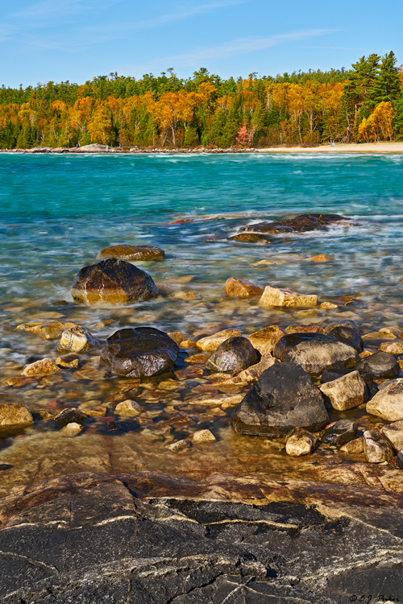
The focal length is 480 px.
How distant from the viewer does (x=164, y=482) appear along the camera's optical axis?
286 cm

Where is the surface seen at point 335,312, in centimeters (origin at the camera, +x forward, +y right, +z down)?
(662, 184, 14)

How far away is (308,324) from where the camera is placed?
6.05m

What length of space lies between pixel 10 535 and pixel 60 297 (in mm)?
5721

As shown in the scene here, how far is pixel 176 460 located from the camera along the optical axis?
3240 mm

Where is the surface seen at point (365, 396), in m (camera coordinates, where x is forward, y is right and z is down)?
(4.07, 1.38, 0.80)

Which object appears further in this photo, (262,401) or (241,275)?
(241,275)

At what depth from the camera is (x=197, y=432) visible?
3.55m

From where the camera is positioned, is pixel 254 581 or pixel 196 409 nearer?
pixel 254 581

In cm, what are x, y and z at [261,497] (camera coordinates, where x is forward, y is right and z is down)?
(266, 33, 108)

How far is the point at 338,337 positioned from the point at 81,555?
12.3 ft

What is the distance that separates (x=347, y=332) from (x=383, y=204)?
57.7 feet

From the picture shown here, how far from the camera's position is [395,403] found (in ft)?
12.0

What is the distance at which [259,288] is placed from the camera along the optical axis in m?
7.37

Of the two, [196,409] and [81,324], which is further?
[81,324]

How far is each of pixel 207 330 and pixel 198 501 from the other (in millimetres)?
3493

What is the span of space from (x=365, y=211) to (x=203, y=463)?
57.3 feet

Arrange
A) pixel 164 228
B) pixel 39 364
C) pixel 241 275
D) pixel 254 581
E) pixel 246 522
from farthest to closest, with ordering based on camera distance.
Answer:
pixel 164 228 → pixel 241 275 → pixel 39 364 → pixel 246 522 → pixel 254 581

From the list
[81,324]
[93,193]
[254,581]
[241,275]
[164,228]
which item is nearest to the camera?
[254,581]

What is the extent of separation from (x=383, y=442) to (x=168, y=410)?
169 centimetres

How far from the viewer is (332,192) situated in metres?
26.2

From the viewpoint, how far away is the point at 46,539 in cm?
217

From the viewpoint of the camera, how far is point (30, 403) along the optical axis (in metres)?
4.14
